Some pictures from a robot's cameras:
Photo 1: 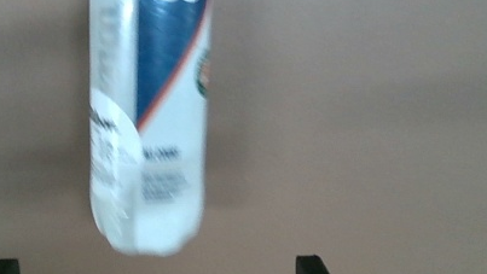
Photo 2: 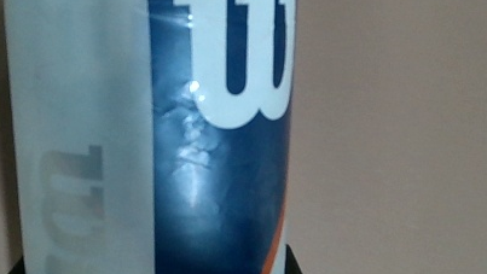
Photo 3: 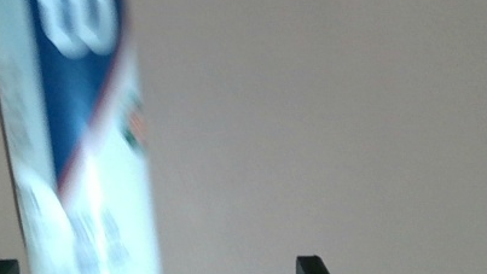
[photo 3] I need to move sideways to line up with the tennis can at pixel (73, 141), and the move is 4.9 cm to the left.
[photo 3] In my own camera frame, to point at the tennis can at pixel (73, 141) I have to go up.
